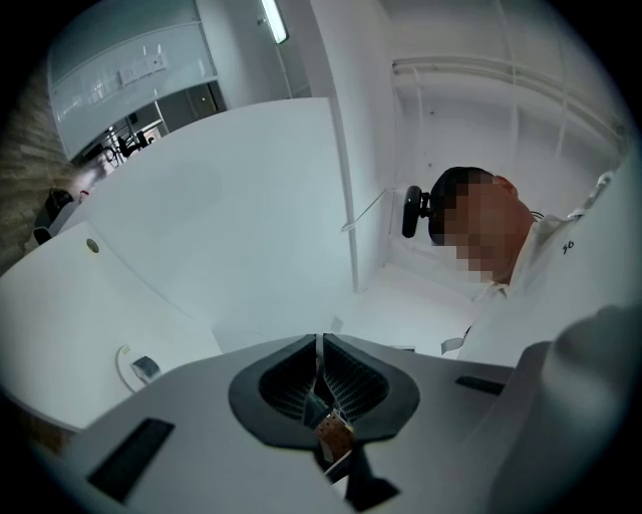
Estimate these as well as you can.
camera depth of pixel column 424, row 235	2.1 meters
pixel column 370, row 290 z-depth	2.5 meters
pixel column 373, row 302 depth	2.3 meters
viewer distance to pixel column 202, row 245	0.6 meters
